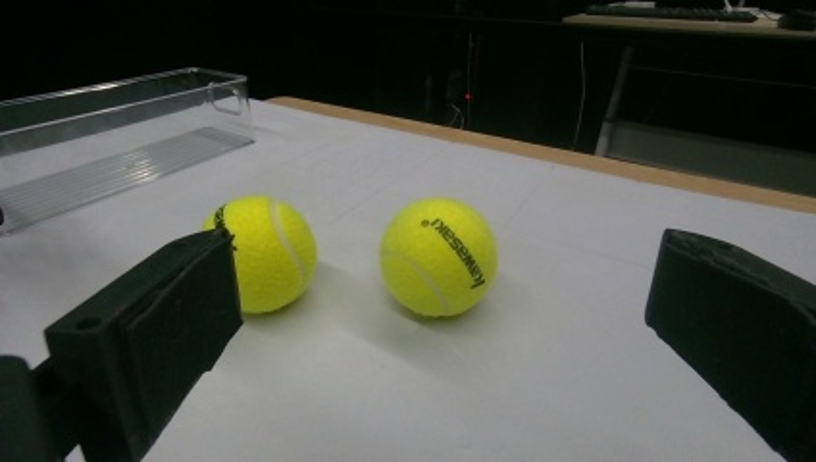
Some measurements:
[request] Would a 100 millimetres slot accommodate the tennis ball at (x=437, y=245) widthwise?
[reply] Yes
